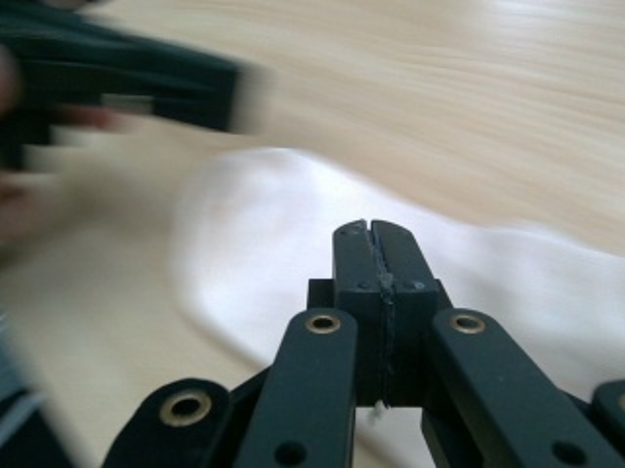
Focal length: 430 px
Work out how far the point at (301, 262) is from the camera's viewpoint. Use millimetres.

171 millimetres.

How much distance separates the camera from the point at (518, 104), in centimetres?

19.9 centimetres.

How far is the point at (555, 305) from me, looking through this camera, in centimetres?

13.7 centimetres.

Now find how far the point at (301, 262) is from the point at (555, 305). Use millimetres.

93 millimetres.

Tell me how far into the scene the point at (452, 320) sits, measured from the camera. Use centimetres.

7.1 centimetres.

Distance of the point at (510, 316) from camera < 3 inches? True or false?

False.

